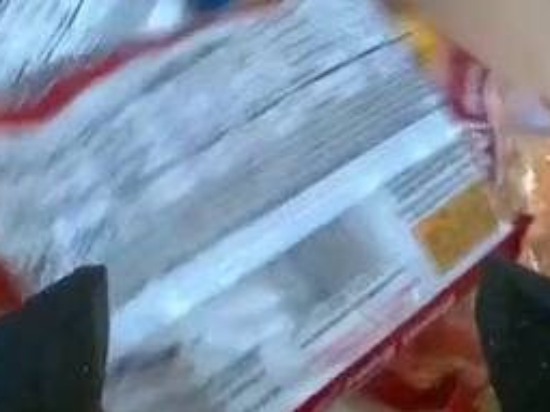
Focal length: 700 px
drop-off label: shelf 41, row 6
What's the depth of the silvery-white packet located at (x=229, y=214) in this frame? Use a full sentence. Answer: The camera's distance to the silvery-white packet located at (x=229, y=214) comes out to 6.0 in.
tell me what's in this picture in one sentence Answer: a blurry close-up of a shiny whitish packet with red edges and printed text, with other colourful packaging around it and dark gripper tips at the sides.
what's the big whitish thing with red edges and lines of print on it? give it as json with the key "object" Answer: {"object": "packet"}
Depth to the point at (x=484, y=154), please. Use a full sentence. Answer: From where the picture was taken, the point at (x=484, y=154) is about 8.9 in away.
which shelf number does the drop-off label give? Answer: shelf 41
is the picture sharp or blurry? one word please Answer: blurry
